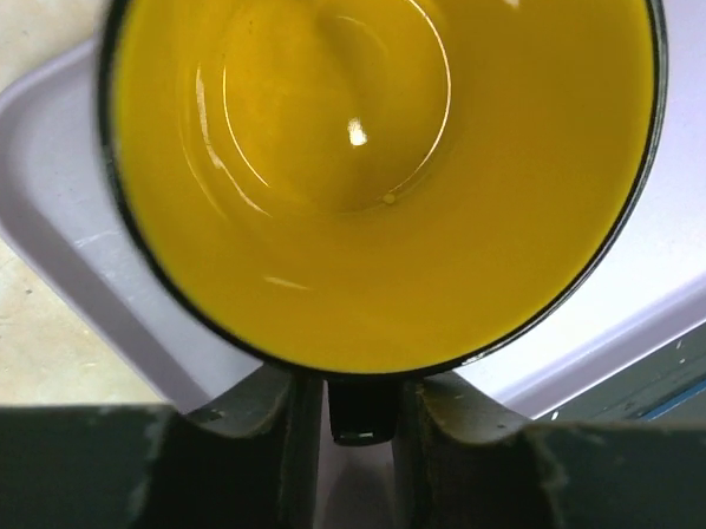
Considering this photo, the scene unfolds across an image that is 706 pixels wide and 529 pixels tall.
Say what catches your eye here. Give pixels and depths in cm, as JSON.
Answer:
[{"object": "glossy yellow-orange ceramic mug", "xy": [371, 161], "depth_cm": 14.7}, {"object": "lavender rectangular tray", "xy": [40, 208], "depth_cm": 14.0}]

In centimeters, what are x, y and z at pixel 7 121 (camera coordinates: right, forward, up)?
(-9.7, 12.9, 4.0)

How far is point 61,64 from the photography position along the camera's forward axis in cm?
12.5

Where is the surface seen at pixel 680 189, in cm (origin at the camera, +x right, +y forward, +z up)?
(14.5, 20.2, 3.3)

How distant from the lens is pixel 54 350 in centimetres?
16.4

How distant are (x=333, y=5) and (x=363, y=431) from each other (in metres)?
0.115

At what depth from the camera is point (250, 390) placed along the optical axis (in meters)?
0.088

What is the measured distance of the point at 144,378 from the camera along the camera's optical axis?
17.5cm

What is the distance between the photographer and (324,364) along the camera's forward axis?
3.27 inches

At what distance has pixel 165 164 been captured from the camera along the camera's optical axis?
87 millimetres

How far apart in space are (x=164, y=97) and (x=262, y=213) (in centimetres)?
4.2

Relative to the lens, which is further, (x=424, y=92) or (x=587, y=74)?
(x=424, y=92)

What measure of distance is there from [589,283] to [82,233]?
0.207 meters

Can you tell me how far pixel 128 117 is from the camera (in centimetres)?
7.3

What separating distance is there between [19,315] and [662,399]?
314mm

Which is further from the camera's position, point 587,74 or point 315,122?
point 315,122

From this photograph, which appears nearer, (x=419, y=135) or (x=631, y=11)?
(x=631, y=11)

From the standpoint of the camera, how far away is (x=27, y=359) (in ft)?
0.536
